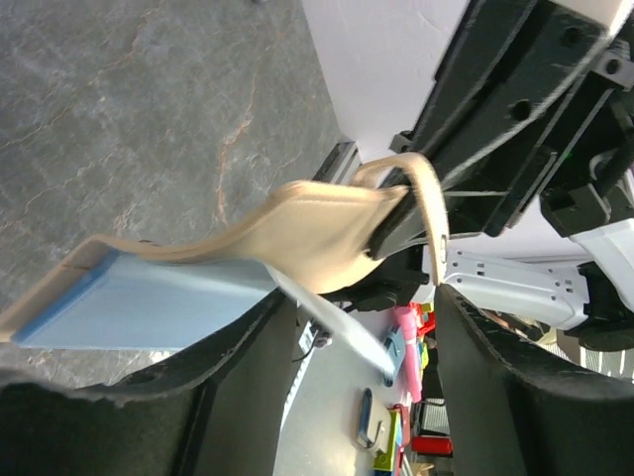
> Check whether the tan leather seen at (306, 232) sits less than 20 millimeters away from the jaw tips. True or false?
False.
